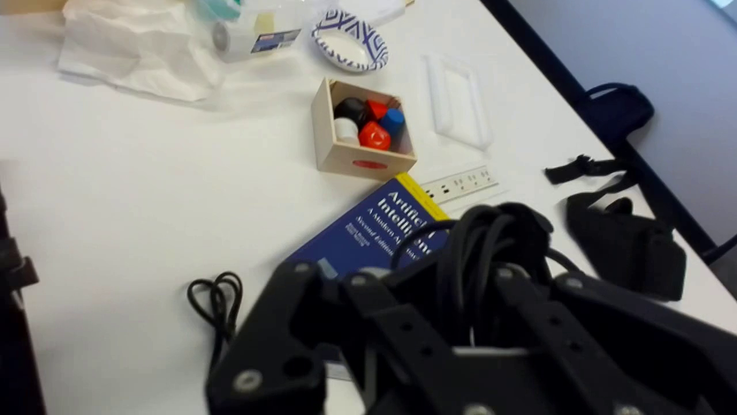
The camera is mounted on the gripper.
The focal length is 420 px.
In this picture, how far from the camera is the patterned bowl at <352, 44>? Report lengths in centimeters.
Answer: approx. 79.6 cm
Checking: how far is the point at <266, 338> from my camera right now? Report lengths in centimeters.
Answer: approx. 9.8 cm
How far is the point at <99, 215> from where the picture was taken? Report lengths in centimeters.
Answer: approx. 43.6 cm
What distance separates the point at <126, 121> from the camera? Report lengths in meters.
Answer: approx. 0.507 m
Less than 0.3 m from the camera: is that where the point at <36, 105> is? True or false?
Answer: false
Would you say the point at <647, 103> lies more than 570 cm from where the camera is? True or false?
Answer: false
